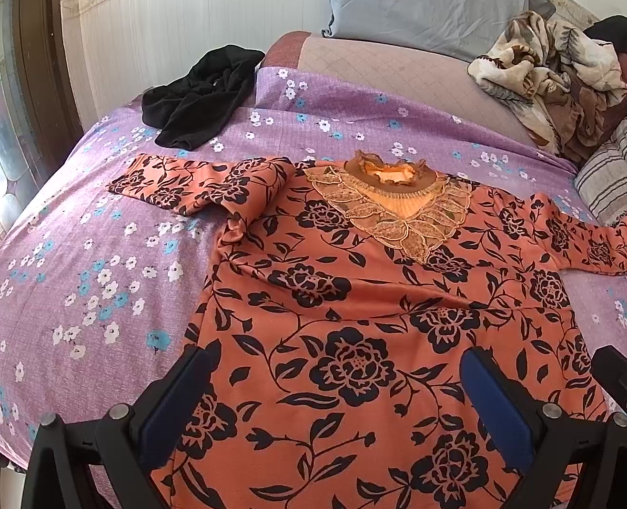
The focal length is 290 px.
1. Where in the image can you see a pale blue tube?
I don't see a pale blue tube.
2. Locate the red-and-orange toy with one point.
I can't tell, because I don't see any red-and-orange toy.
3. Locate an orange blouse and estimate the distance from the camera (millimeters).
(382, 318), 271 millimetres
